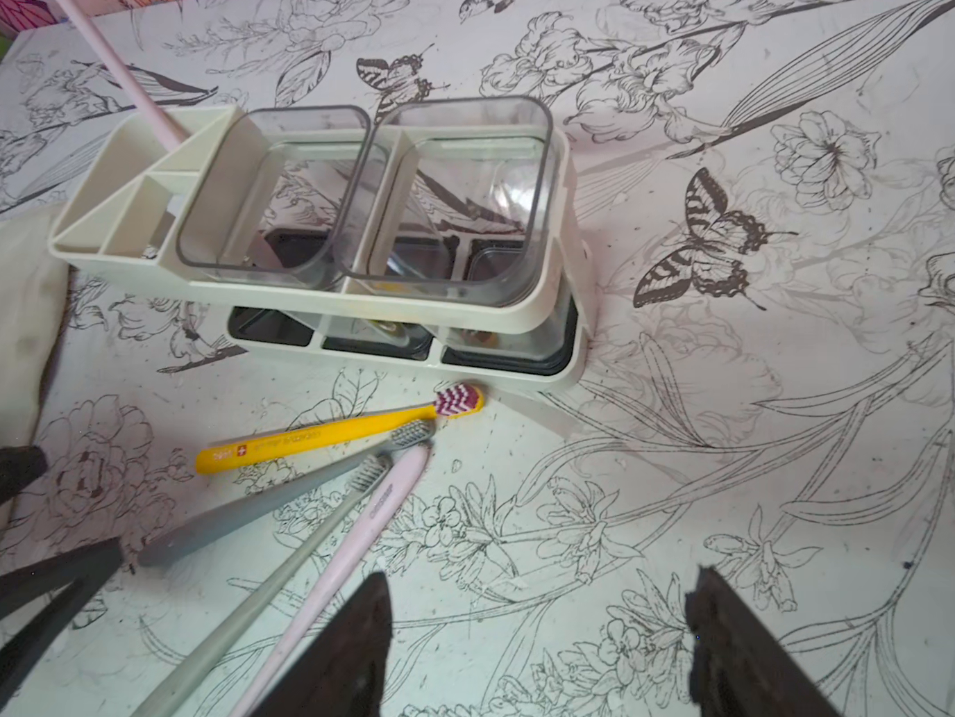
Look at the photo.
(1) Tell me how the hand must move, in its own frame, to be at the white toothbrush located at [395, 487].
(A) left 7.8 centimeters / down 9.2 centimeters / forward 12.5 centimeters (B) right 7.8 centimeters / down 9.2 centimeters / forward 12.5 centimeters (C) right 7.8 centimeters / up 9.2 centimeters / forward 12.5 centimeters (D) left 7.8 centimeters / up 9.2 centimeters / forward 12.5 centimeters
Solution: (A) left 7.8 centimeters / down 9.2 centimeters / forward 12.5 centimeters
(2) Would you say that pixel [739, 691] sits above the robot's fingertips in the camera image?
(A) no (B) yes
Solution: (A) no
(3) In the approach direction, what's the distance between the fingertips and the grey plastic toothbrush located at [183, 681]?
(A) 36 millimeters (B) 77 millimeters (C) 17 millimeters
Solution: (B) 77 millimeters
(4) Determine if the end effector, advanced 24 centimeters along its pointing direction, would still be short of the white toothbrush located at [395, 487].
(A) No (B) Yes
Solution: (A) No
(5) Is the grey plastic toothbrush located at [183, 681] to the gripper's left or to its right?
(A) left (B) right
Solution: (A) left
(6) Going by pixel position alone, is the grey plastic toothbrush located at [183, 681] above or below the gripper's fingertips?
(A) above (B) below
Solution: (B) below
